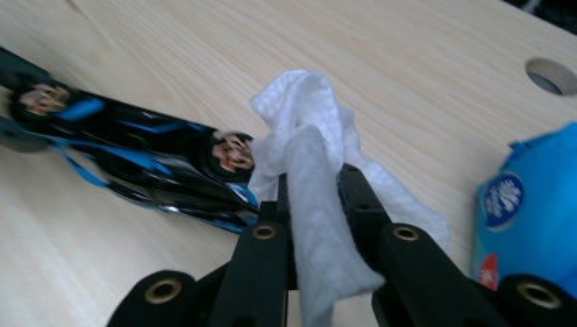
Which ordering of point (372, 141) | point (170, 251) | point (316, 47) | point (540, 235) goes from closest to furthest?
point (540, 235) → point (170, 251) → point (372, 141) → point (316, 47)

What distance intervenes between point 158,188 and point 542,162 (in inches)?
7.49

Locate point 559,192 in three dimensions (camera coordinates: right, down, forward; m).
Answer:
(0.124, 0.013, 0.133)

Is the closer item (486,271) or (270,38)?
(486,271)

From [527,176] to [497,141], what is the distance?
87 mm

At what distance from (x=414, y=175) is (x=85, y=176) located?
0.696 ft

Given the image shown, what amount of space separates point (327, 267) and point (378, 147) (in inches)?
6.36

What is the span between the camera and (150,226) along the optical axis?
17.2 centimetres

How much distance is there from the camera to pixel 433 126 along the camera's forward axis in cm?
22.7

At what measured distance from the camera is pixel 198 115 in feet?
0.702

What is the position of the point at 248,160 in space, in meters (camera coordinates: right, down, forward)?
(-0.016, -0.002, 0.125)

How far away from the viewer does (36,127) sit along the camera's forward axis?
0.124 metres

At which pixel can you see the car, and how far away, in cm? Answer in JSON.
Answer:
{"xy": [143, 166], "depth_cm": 13.5}

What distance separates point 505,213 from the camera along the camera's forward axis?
0.152 m

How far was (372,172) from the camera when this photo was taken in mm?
113

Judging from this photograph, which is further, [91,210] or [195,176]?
[91,210]

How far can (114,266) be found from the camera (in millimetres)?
160

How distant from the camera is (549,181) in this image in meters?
0.139
